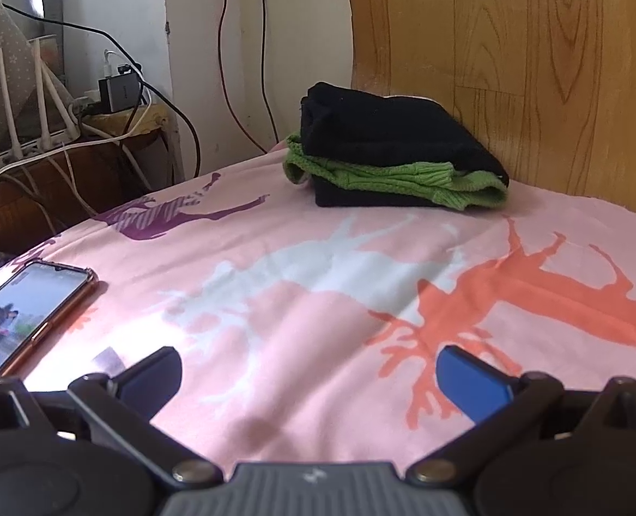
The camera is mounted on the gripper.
Q: Which one is more distant from the lens: the surface at column 169, row 95 or the surface at column 426, row 30? Answer in a sentence.
A: Comparing the surface at column 426, row 30 and the surface at column 169, row 95, the more distant object is the surface at column 169, row 95.
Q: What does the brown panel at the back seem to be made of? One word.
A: Wood
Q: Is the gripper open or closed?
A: It is open.
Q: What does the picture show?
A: A gripper faces a pink bedsheet with deer prints, with a stack of folded black and green cloth at the back and a phone on the left.
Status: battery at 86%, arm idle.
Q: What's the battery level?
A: The battery is at 86%.
Q: I'd like the distance from the camera to the headboard at column 577, row 18. I need it in inches. Answer in a sentence.
A: The distance between the lens and the headboard at column 577, row 18 is 12.2 inches.
Q: How much distance lies between the headboard at column 577, row 18 and the surface at column 443, row 0, point to point? I need it in inches. Answer in a sentence.
A: The 3D distance between the headboard at column 577, row 18 and the surface at column 443, row 0 comes to 6.3 inches.
